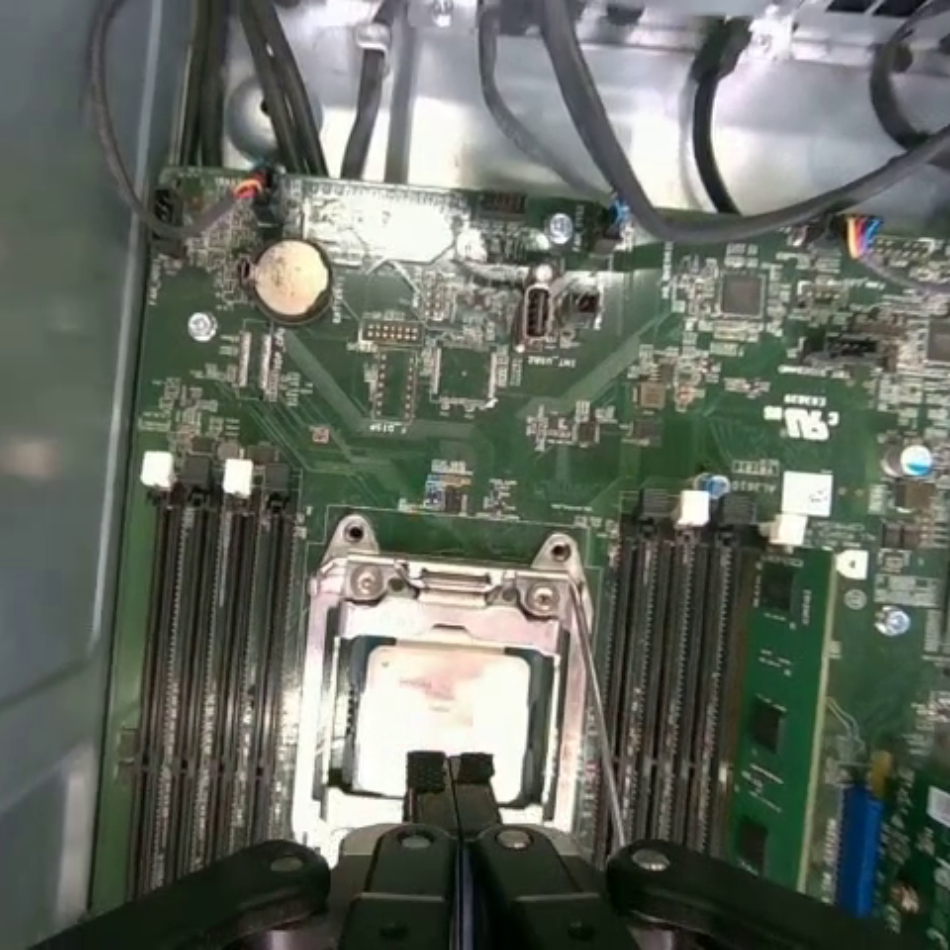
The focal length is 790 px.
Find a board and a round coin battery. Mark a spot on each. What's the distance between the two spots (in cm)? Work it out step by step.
Board: at (430, 416), depth ≈ 21.3 cm
Round coin battery: at (293, 278), depth ≈ 20.7 cm
Offset across the image ≈ 5.1 cm
Depth offset = 21.3 − 20.7 = 0.6 cm
Straight-line distance = √(offset across the image² + depth offset²) = √(5.1² + 0.6²) = 5.1 cm
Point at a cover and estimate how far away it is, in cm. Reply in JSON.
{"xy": [450, 578], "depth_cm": 20.6}
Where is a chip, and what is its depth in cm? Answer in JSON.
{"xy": [440, 701], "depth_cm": 20.4}
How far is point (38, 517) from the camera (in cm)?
16.7
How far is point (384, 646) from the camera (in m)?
0.204
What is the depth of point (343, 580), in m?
0.208
